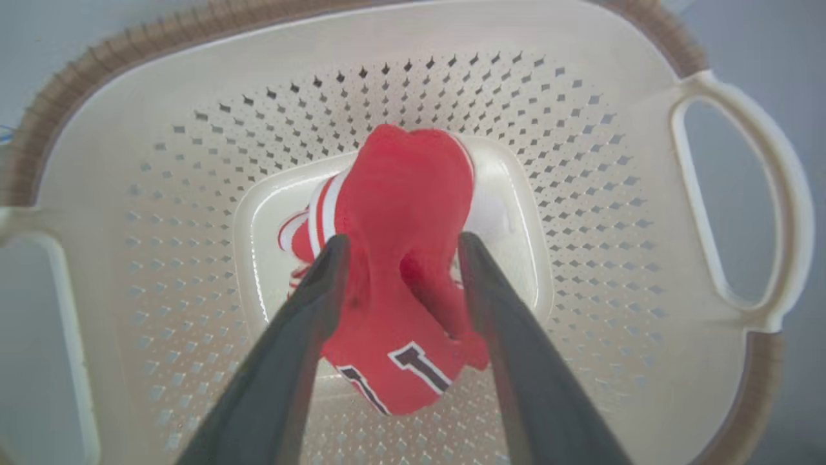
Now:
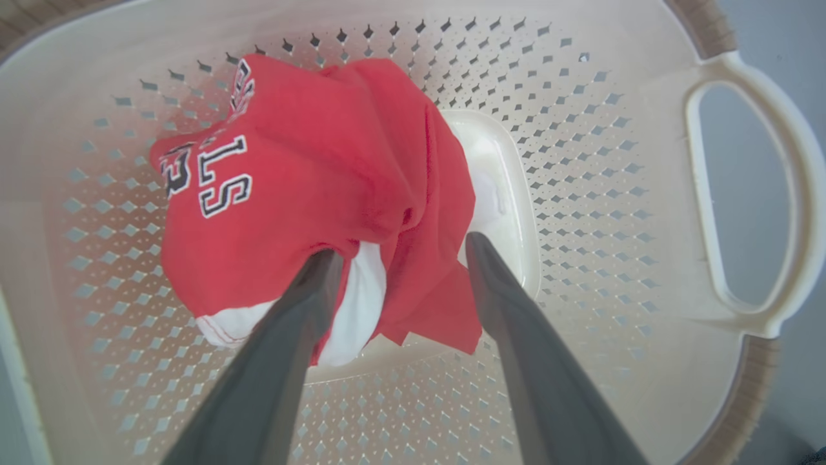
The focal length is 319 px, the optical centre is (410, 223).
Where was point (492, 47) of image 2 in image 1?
[494, 79]
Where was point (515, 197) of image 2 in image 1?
[525, 216]
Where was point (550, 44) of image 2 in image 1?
[546, 74]
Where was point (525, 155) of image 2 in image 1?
[532, 175]
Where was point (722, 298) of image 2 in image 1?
[724, 297]
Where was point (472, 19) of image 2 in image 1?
[475, 55]
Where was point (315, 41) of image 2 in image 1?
[340, 78]
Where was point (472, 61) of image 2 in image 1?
[477, 91]
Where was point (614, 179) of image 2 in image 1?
[615, 192]
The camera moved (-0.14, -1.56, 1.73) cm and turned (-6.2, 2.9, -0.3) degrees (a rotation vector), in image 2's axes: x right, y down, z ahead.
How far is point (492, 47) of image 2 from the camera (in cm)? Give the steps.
In image 1: (494, 79)
Lens distortion: small
With the camera's turn undone = (494, 79) rotated by (6.2, -2.9, 0.3) degrees = (482, 38)
Disparity in x = 482 − 492 = -10 px
Pixels from centre = 482 − 410 = 72 px
Depth = (focal length × move right − pixels from centre × move ahead) ÷ disparity = (319 × (-0.14) − 72 × 1.73) ÷ (-10) = (-44.66 − 124.56) ÷ (-10) = -169.22 ÷ (-10) = 16.9 cm
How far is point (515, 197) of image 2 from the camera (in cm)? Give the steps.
In image 1: (525, 216)
Lens distortion: small
With the camera's turn undone = (525, 216) rotated by (6.2, -2.9, 0.3) degrees = (508, 182)
Disparity in y = 182 − 197 = -15 px
Pixels from centre = 182 − 223 = -41 px
Depth = (focal length × move down − pixels from centre × move ahead) ÷ disparity = (319 × (-1.56) − (-41) × 1.73) ÷ (-15) = (-497.64 − (-70.93)) ÷ (-15) = -426.71 ÷ (-15) = 28.4 cm
